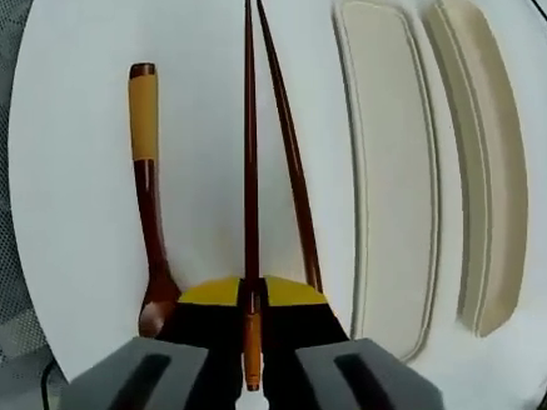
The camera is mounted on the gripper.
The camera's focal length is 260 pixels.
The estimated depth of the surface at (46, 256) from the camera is 5 inches.
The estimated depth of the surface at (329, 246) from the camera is 6 inches.
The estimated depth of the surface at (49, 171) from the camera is 5 inches.
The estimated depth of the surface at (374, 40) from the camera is 5 inches.
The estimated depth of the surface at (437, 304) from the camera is 6 inches.
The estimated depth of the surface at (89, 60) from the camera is 5 inches.
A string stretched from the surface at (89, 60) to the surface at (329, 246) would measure 7 inches.
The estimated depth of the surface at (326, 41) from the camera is 5 inches.
